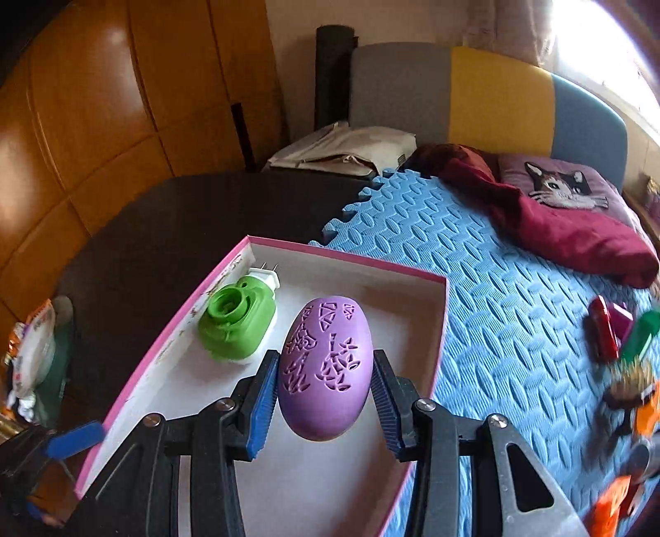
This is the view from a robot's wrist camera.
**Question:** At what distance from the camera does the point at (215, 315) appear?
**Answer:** Looks like 160 millimeters.

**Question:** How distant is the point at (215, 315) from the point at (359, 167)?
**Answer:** Estimated: 421 millimeters.

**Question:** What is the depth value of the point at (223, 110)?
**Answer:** Close to 821 millimeters.

